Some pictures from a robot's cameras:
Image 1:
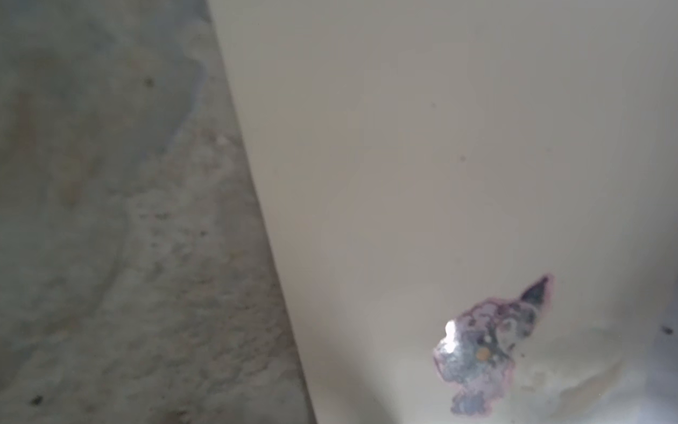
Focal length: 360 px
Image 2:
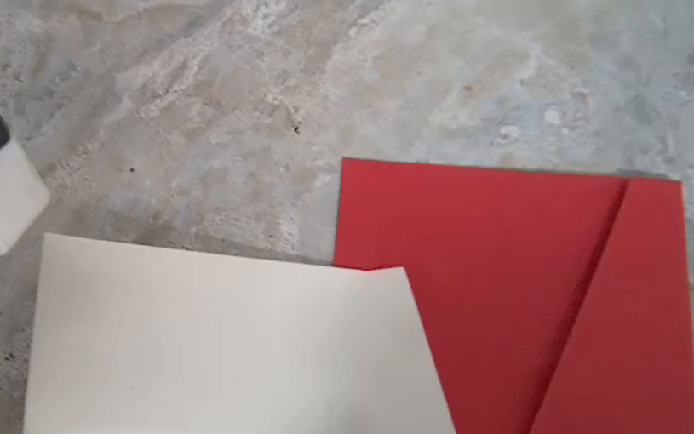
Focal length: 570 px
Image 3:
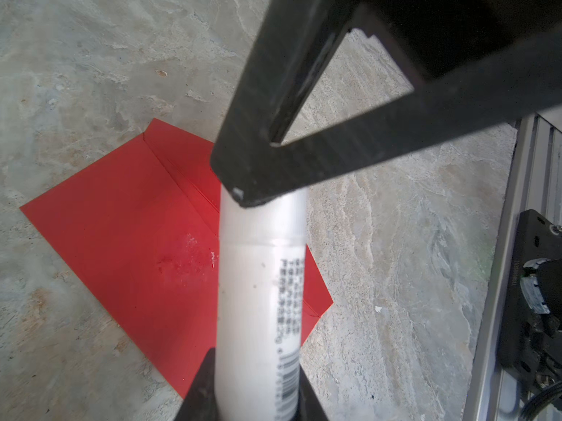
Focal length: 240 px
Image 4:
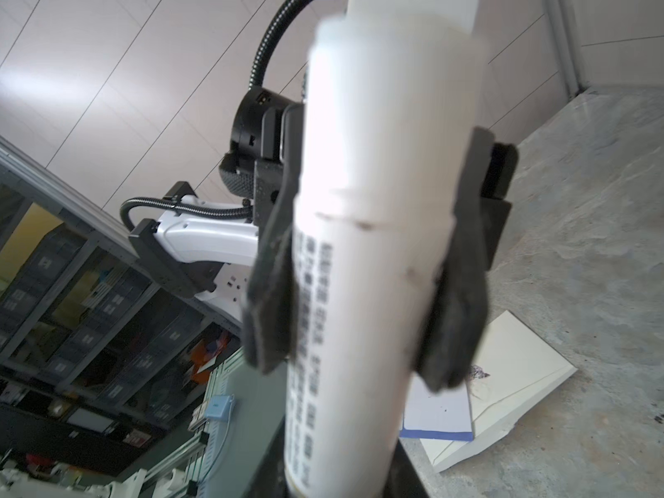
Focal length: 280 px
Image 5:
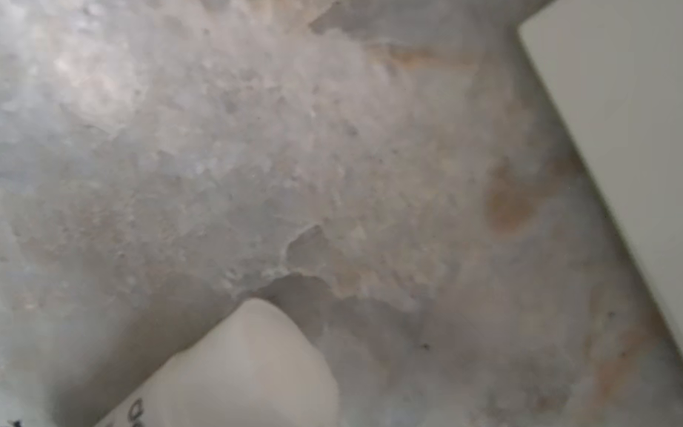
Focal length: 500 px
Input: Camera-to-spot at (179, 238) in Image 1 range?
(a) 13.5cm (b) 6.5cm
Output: b
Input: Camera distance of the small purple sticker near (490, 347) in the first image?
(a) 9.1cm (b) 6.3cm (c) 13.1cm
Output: a
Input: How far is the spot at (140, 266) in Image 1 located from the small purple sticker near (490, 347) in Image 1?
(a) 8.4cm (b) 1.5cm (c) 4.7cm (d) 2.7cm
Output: a
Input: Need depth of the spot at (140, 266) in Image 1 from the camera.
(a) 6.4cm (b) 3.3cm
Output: a
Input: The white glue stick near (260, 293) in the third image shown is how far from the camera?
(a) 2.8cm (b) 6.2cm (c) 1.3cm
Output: b
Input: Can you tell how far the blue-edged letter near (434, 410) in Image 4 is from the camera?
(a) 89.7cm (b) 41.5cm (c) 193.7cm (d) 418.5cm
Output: b
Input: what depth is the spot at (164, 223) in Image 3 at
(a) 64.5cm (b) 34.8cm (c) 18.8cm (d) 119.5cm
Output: c
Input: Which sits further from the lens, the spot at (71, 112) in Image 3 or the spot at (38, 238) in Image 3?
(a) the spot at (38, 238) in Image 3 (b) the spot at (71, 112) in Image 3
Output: b
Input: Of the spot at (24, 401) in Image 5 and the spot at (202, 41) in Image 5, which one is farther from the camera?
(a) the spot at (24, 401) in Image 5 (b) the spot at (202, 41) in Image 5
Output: a
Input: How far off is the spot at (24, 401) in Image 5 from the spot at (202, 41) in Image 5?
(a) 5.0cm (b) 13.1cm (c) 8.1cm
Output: c
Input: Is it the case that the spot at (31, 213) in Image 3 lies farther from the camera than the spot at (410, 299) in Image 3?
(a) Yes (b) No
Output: b
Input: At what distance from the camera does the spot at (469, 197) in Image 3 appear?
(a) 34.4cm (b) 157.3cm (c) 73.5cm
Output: a
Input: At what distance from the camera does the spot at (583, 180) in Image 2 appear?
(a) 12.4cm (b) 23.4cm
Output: b
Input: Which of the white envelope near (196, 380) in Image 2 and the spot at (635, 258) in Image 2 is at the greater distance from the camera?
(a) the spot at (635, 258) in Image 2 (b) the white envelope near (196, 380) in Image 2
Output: a
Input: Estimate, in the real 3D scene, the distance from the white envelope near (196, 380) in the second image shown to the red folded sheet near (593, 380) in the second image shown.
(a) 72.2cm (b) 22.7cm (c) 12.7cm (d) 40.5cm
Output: c
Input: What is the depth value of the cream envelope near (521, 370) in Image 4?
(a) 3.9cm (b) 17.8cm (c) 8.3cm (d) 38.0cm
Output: d
